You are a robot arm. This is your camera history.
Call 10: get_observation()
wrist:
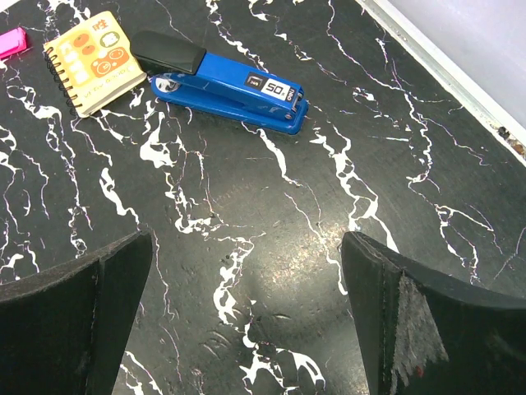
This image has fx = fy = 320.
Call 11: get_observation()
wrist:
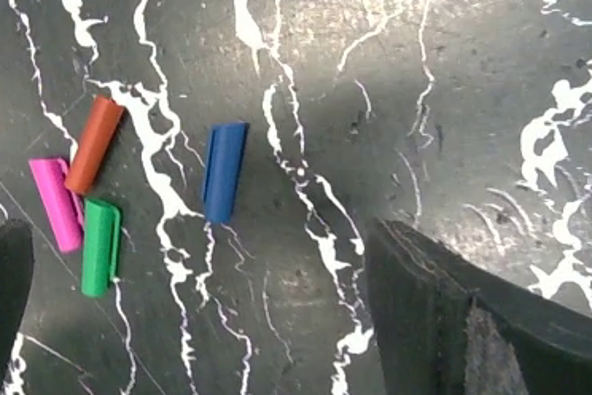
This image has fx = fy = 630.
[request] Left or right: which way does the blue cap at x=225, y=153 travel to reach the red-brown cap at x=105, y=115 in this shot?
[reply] left
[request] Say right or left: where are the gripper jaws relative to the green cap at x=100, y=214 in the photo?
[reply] right
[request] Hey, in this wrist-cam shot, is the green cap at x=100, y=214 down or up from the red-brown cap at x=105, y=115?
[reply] down
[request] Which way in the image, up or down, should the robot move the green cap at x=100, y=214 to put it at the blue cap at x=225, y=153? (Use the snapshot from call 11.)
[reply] up
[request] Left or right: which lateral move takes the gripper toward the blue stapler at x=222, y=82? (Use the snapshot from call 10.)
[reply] left
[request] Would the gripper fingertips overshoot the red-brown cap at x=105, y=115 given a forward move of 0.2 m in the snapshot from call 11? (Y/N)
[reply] Y.
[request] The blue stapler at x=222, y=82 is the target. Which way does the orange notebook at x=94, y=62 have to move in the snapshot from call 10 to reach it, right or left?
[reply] right
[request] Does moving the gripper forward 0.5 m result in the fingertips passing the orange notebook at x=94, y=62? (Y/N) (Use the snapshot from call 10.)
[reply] Y.
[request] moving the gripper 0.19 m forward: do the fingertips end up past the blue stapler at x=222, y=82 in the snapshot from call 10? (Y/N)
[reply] Y.
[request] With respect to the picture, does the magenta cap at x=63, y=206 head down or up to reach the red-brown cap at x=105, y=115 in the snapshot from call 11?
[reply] up
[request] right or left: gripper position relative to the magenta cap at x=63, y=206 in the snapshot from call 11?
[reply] right
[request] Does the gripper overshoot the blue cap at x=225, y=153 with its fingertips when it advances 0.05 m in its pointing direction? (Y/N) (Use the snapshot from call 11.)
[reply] N.
